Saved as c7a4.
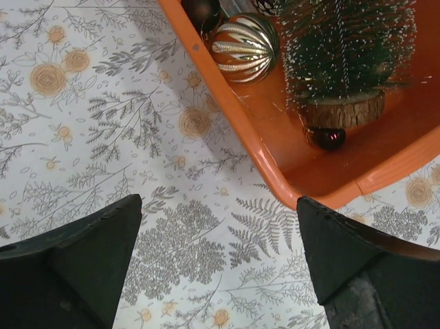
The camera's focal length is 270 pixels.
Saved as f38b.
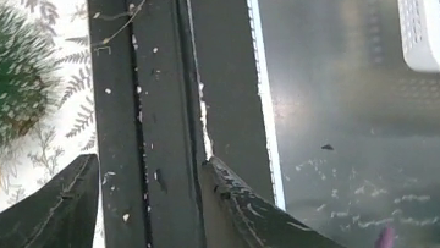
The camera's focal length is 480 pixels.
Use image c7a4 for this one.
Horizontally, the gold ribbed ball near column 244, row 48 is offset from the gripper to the right.
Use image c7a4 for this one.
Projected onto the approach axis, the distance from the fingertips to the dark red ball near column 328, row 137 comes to 156 mm.
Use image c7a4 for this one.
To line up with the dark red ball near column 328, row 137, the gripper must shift right.
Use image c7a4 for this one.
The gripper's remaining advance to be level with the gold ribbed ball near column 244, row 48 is 187 mm.
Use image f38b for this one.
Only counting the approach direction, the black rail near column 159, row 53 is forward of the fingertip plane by 265 mm.
